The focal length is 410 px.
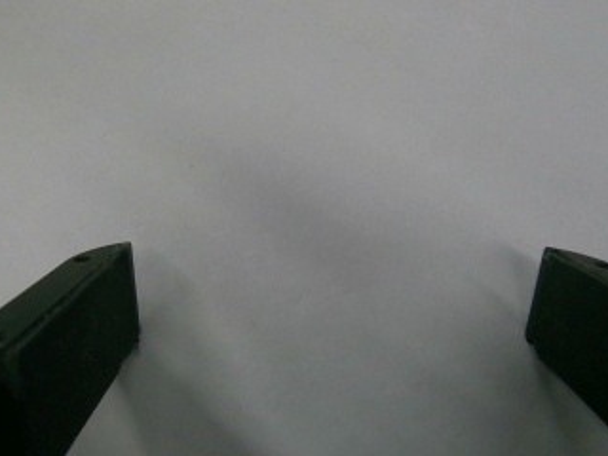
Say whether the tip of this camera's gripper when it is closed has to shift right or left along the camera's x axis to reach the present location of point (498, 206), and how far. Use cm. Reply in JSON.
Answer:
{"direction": "right", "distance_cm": 5.1}

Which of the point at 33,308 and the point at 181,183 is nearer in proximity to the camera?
the point at 33,308

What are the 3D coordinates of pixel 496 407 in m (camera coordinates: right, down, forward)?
(0.046, 0.043, 0.099)

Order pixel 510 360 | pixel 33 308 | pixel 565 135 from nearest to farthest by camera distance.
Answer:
pixel 33 308
pixel 510 360
pixel 565 135

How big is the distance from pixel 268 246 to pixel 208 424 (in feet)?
0.151

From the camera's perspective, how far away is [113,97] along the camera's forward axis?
12.9 cm

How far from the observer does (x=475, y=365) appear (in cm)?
10.2

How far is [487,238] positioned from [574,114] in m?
0.055

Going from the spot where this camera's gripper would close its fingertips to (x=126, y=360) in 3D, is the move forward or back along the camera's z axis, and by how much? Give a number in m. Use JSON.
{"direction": "back", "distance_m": 0.027}

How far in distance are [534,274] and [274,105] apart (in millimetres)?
89

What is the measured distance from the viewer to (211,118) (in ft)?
0.412

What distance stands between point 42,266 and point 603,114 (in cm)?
17.1

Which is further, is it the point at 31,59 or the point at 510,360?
the point at 31,59

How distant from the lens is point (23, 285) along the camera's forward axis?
0.316 feet

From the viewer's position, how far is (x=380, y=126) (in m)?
0.129

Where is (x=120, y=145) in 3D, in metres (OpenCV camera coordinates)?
(-0.055, -0.025, 0.122)

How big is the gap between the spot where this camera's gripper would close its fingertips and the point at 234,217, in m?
0.026

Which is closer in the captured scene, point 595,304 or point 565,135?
point 595,304

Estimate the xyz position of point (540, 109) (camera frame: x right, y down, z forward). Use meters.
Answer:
(0.075, -0.038, 0.134)

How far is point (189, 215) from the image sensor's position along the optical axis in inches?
4.46

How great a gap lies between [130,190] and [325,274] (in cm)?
6.0

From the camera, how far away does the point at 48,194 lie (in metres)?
0.114

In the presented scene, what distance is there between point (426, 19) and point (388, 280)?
96 mm

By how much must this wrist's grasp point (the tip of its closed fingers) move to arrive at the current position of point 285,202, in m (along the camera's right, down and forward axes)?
(-0.010, -0.014, 0.005)

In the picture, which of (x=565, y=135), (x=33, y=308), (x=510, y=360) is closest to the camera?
(x=33, y=308)

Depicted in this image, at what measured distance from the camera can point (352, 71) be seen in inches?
5.42

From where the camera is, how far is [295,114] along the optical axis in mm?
129
